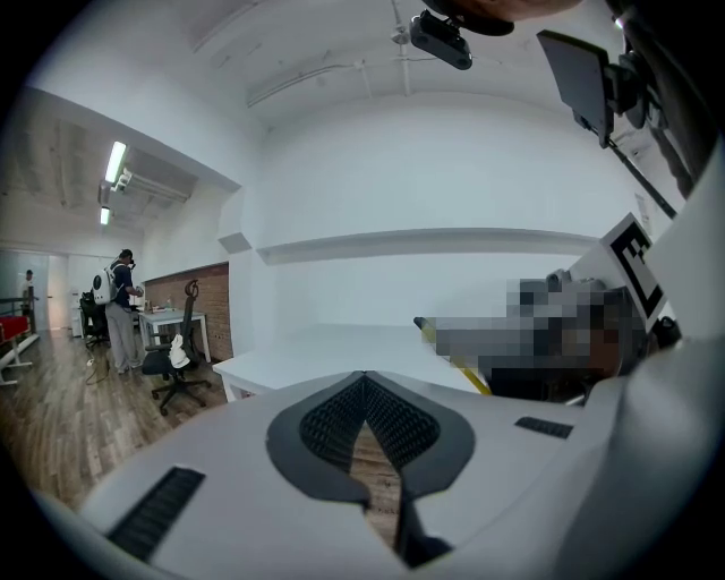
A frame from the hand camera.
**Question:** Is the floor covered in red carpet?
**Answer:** No, it has a wood-plank look.

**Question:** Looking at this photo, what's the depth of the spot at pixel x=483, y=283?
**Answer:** Approx. 3.7 feet

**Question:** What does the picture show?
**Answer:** A fisheye view past a gripper with dark textured fingers shows a white-walled room with a white tabletop, an office chair, and a person wearing a backpack at a desk, with part of the view pixelated.

